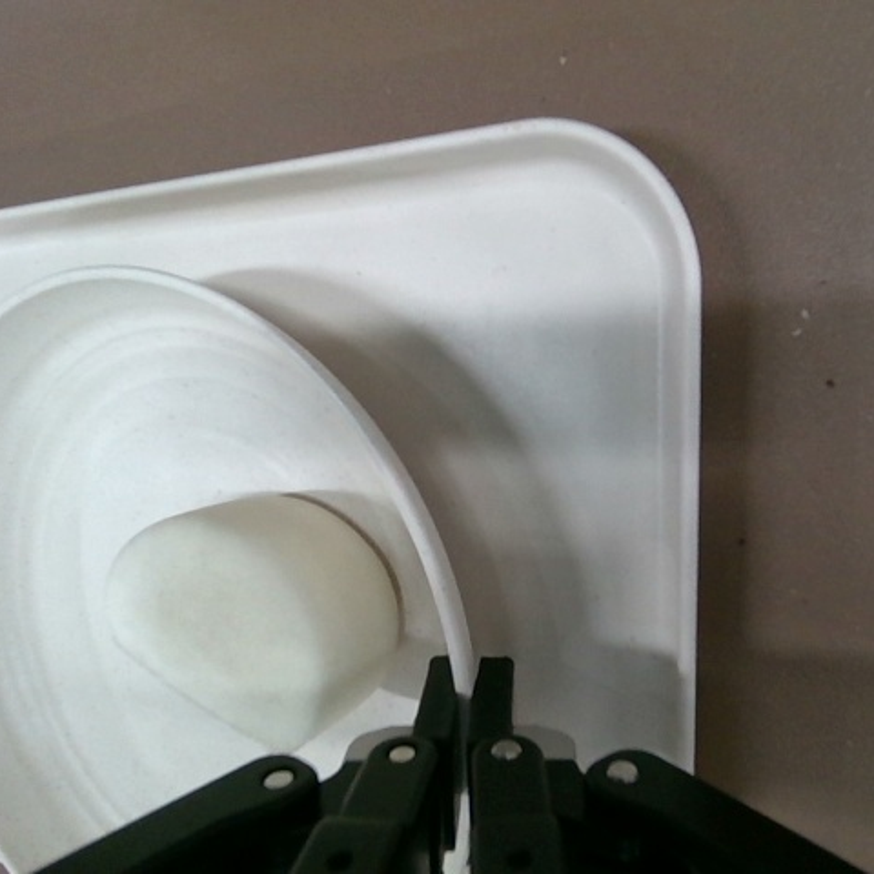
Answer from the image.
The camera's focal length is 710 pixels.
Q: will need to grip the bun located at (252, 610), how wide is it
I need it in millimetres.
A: 61
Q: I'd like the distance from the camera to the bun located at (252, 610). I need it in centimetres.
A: 14.9
